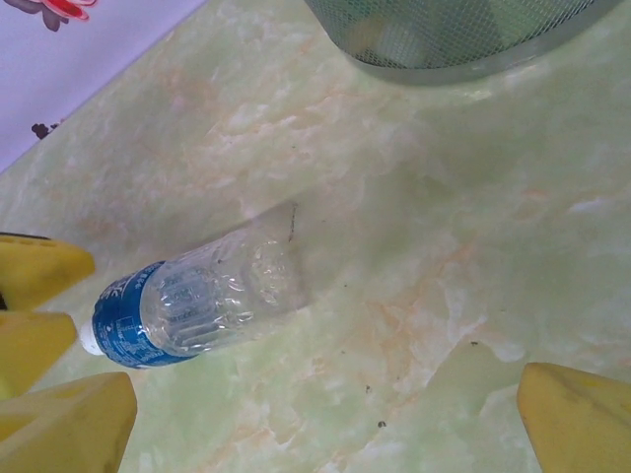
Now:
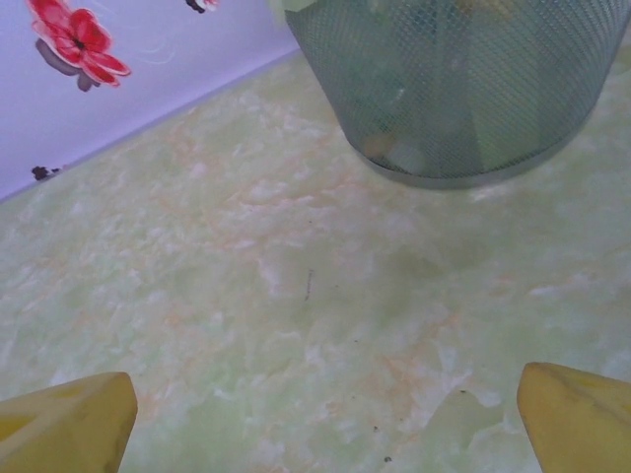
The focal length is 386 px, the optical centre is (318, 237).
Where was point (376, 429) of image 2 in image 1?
[368, 388]
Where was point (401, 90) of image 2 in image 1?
out of view
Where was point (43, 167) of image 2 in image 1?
[42, 123]
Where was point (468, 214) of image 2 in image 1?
[485, 112]
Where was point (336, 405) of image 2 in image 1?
[324, 361]
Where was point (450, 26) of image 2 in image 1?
out of view
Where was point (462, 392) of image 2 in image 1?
[474, 344]
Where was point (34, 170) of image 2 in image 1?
[33, 129]
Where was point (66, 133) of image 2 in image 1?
[52, 83]
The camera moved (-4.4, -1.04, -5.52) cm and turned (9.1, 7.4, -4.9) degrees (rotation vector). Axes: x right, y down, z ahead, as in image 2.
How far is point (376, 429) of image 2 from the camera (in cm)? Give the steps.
Match in image 1: (368, 388)
Lens distortion: small
Without the rotation = (368, 388) rotated by (-9.1, -7.4, 4.9) degrees = (303, 465)
Shift in x = 303 - 376 = -73 px
Pixels from centre = 303 - 318 = -15 px
Depth = (focal length * move right - pixels from centre * move ahead) / shift = (386 * (-4.4) - (-15) * (-5.52)) / (-73) = (-1698.4 - 82.8) / (-73) = -1781.2 / (-73) = 24.4 cm
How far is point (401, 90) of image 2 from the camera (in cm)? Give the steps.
Match in image 1: out of view, so can't triangulate
Depth by eye: about 21.9 cm
